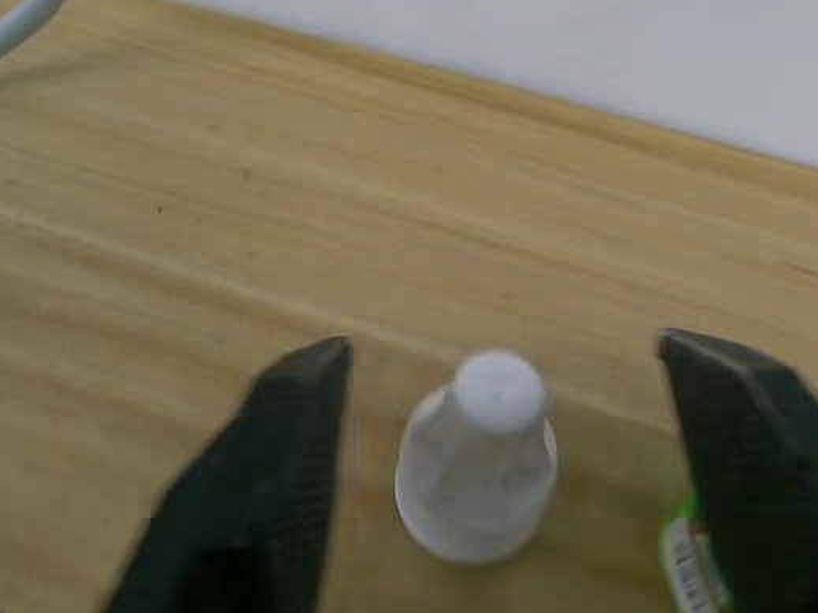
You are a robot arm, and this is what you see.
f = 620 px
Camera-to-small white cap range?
around 90 mm
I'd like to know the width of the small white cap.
around 12 mm
